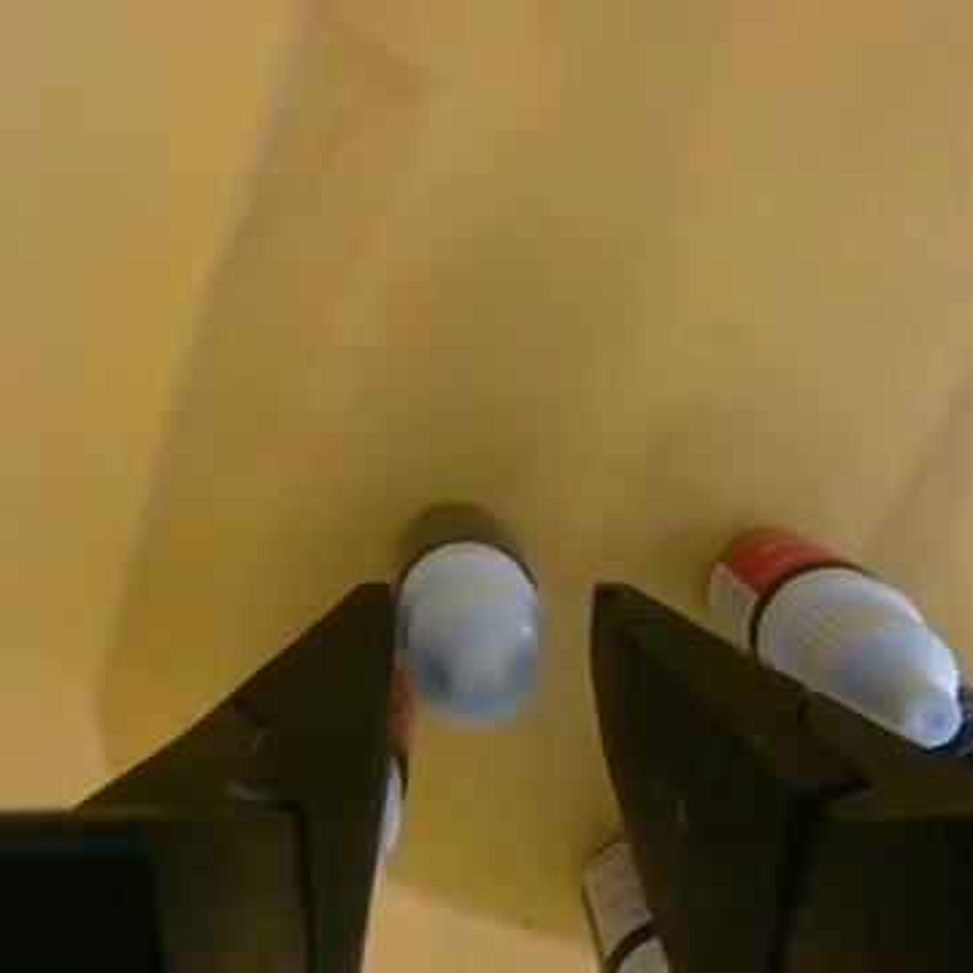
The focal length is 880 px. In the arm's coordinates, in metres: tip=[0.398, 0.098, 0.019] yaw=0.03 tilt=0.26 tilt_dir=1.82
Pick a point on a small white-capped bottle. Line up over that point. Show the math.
Small white-capped bottle: pixel (463, 622)
Where the gripper would land: (513, 635)
Gap right in the picture ≈ -0.006 m
Gap up in the picture ≈ 0.004 m
Picture right, in the arm's axes = (cos(yaw), sin(yaw)) = (cos(0.03), sin(0.03)) = (1.000, 0.030)
Picture up, in the arm's axes = (-sin(yaw), cos(yaw)) = (-0.030, 1.000)
Move = gap right * picture right + gap up * picture up = -0.006 * (1.000, 0.030) + 0.004 * (-0.030, 1.000) = (-0.006, 0.004) m
Goal = tip + move = (0.398, 0.098) + (-0.006, 0.004) = (0.392, 0.102) m
Distance to move = sqrt((-0.006)^2 + 0.004^2) = 0.007 m
Lined up already (within 0.02 m)? 0.007 < 0.02, so yes
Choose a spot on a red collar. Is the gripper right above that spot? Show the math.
Red collar: pixel (836, 636)
Where the gripper would land: (513, 635)
Gap right in the picture ≈ 0.034 m
Gap up in the picture ≈ 0.004 m
Picture right, in the arm's axes = (cos(yaw), sin(yaw)) = (cos(0.03), sin(0.03)) = (1.000, 0.030)
Picture up, in the arm's axes = (-sin(yaw), cos(yaw)) = (-0.030, 1.000)
Move = gap right * picture right + gap up * picture up = 0.034 * (1.000, 0.030) + 0.004 * (-0.030, 1.000) = (0.034, 0.005) m
Goal = tip + move = (0.398, 0.098) + (0.034, 0.005) = (0.432, 0.103) m
Distance to move = sqrt(0.034^2 + 0.005^2) = 0.034 m
Lined up (within 0.02 m)? 0.034 >= 0.02, so no
